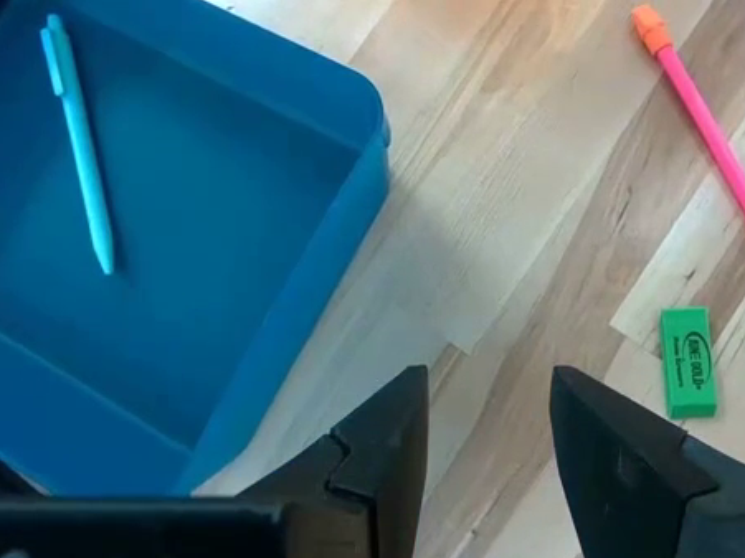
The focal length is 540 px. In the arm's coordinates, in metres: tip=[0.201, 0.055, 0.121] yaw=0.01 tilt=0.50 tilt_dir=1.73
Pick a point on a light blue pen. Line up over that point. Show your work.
Light blue pen: pixel (80, 147)
Where the gripper would land: (497, 386)
Gap right in the picture ≈ -0.205 m
Gap up in the picture ≈ 0.117 m
Picture right, in the arm's axes = (cos(yaw), sin(yaw)) = (cos(0.01), sin(0.01)) = (1.000, 0.010)
Picture up, in the arm's axes = (-sin(yaw), cos(yaw)) = (-0.010, 1.000)
Move = gap right · picture right + gap up · picture up = -0.205 · (1.000, 0.010) + 0.117 · (-0.010, 1.000) = (-0.206, 0.115) m
Goal = tip + move = (0.201, 0.055) + (-0.206, 0.115) = (-0.005, 0.170) m
Distance to move = √((-0.206)² + 0.115²) = 0.236 m
Already lined up (within 0.02 m)? 0.236 ≥ 0.02, so no
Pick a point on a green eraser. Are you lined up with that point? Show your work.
Green eraser: pixel (689, 362)
Where the gripper would land: (497, 386)
Gap right in the picture ≈ 0.084 m
Gap up in the picture ≈ 0.010 m
Picture right, in the arm's axes = (cos(yaw), sin(yaw)) = (cos(0.01), sin(0.01)) = (1.000, 0.010)
Picture up, in the arm's axes = (-sin(yaw), cos(yaw)) = (-0.010, 1.000)
Move = gap right · picture right + gap up · picture up = 0.084 · (1.000, 0.010) + 0.010 · (-0.010, 1.000) = (0.084, 0.011) m
Goal = tip + move = (0.201, 0.055) + (0.084, 0.011) = (0.285, 0.066) m
Distance to move = √(0.084² + 0.011²) = 0.085 m
Lined up (within 0.02 m)? 0.085 ≥ 0.02, so no
